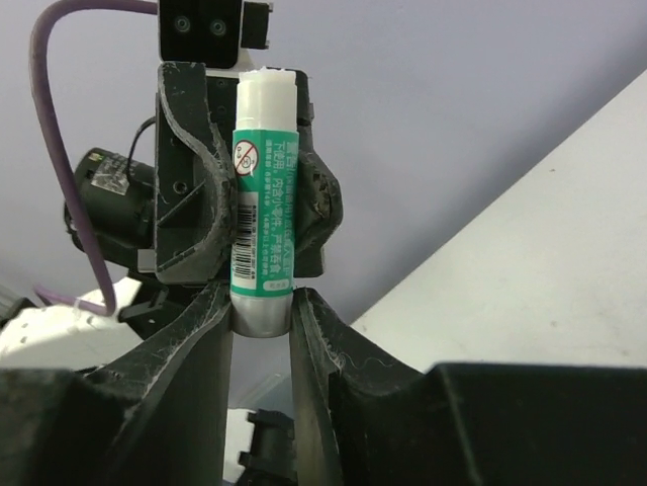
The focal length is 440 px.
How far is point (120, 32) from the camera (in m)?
0.55
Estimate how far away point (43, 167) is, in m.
0.63
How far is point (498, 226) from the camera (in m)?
0.60
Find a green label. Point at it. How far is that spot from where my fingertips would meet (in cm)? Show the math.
Where the fingertips would meet: pixel (260, 296), depth ~ 14.9 cm
Green label: pixel (265, 147), depth ~ 12.1 cm
Forward = object depth - fingertip depth = 12.1 - 14.9 = -2.8 cm
Right of the fingertips ~ 0.2 cm
Down from the fingertips ~ -4.4 cm
Straight-line distance = sqrt(forward**2 + right**2 + down**2) = sqrt((-2.8)**2 + 0.2**2 + (-4.4)**2) = 5.2 cm
